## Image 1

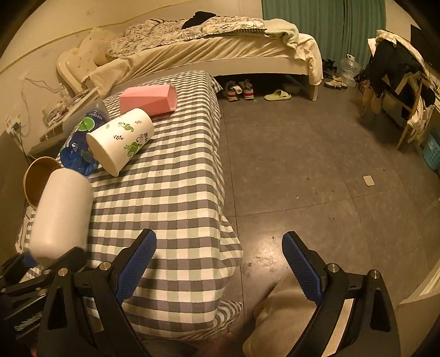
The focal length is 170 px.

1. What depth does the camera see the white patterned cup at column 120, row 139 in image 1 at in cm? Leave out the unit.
17.2
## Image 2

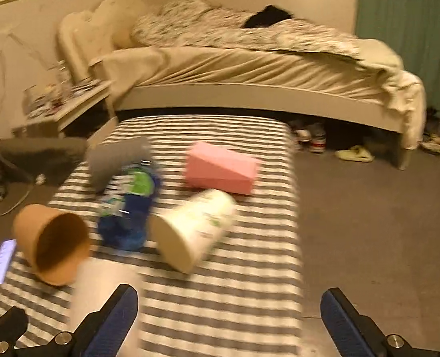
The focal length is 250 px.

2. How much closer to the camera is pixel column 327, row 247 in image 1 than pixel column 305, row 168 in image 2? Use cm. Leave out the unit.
70.7
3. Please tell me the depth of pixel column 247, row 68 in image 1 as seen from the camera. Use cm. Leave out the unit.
101.4
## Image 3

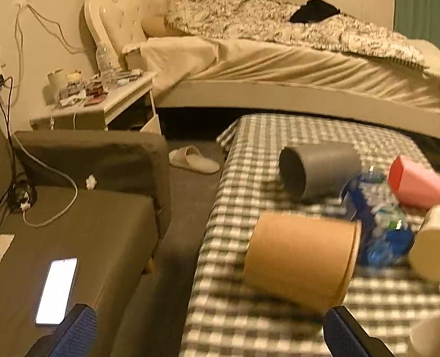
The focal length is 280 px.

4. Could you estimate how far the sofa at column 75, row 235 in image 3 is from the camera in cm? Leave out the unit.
60.2
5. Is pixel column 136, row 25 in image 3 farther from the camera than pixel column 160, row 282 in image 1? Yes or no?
yes
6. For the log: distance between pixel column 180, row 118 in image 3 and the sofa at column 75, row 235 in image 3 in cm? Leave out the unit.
123.1
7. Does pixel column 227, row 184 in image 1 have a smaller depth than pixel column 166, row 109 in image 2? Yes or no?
yes
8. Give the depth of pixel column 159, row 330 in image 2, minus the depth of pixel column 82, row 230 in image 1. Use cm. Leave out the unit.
7.5
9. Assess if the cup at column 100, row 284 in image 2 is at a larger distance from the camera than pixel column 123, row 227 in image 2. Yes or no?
no
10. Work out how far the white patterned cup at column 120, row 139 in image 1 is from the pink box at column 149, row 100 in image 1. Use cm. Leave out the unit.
10.7
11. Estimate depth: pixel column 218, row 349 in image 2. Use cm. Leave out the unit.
18.5
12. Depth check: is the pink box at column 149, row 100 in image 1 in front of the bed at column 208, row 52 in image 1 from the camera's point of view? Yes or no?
yes
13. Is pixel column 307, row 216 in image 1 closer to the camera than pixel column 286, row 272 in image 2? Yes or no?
no
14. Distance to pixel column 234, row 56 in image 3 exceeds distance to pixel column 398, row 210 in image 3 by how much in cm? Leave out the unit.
99.5
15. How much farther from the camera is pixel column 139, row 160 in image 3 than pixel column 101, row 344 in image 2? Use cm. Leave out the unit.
63.9
